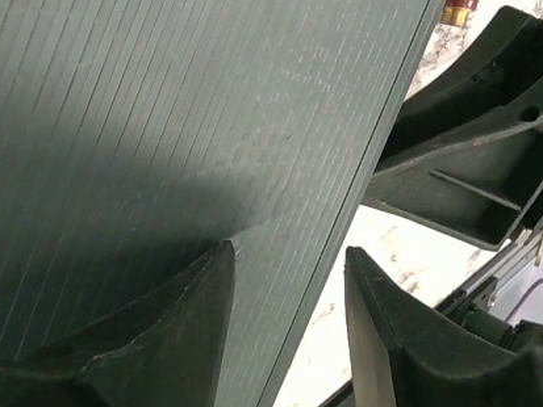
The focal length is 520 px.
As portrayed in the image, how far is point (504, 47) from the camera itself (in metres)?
0.233

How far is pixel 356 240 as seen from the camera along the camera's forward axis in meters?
0.412

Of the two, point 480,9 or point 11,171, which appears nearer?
point 11,171

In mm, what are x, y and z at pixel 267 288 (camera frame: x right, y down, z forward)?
(-1, 28, 173)

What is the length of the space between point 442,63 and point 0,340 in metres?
0.379

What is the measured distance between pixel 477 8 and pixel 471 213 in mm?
259

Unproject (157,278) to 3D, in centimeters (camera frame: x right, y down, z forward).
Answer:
(-3.0, 2.0, 13.8)

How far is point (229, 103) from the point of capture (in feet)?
0.435

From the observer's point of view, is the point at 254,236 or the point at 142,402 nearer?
the point at 142,402

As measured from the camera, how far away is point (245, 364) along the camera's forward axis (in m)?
0.181

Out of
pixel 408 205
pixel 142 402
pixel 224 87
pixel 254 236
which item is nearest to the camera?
pixel 142 402

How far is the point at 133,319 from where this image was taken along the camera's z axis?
0.093 metres

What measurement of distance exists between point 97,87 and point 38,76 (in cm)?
1.2

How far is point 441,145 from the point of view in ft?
0.695

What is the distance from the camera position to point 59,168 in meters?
0.109

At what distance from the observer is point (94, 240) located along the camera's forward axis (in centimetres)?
12.1

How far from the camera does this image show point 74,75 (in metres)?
0.103

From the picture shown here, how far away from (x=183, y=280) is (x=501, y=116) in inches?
6.32

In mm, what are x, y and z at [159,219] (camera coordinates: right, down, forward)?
(-28, 4, 131)

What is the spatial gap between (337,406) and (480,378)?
0.510 meters

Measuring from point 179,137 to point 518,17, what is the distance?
0.634ft

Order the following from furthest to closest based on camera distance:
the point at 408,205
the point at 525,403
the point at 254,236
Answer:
the point at 408,205 > the point at 254,236 > the point at 525,403

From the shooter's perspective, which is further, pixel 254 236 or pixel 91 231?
pixel 254 236
